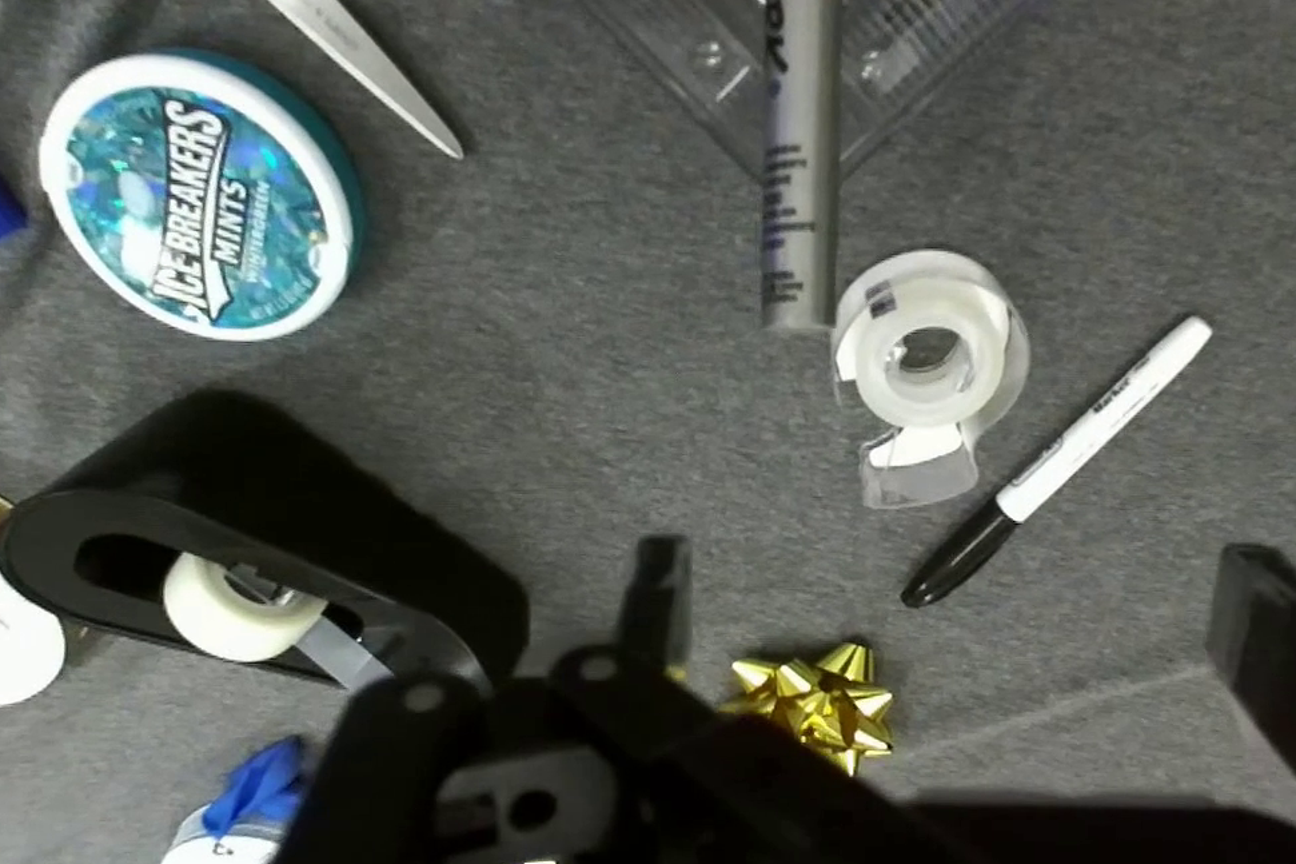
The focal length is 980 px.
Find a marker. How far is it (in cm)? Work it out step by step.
Position in the image: (995, 522)
Edges: (909, 606), (1204, 321)
Size in the image = sqrt((1204 - 909)**2 + (606 - 321)**2) = 410 px
Real size ~ 13.8 cm
Distance = focal length * real size / size in the image = 980 * 13.8 / 410 = 33.0 cm
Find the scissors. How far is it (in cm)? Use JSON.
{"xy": [359, 62], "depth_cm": 24.9}
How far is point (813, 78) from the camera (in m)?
0.179
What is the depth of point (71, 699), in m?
0.390
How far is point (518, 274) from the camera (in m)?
0.289
